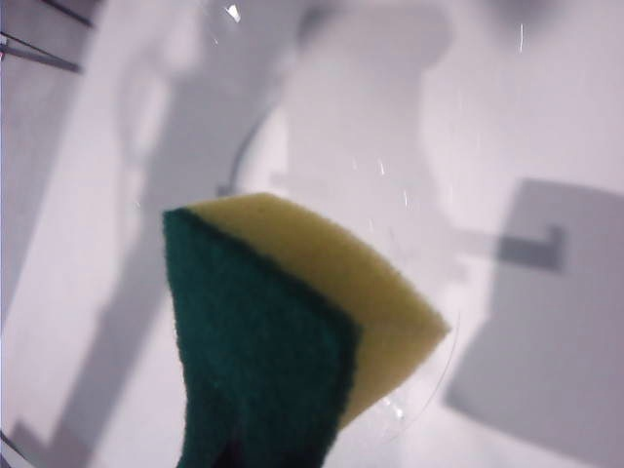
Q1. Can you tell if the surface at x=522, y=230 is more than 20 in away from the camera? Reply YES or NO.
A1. NO

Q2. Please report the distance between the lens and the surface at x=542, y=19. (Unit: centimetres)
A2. 18.6 cm or so.

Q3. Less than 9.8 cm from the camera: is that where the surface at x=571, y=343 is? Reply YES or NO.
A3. NO

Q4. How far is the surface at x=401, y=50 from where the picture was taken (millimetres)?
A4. About 215 mm.

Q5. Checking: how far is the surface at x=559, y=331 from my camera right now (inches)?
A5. Close to 6.6 in.

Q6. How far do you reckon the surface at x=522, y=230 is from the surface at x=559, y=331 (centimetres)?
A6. Around 4.0 cm.

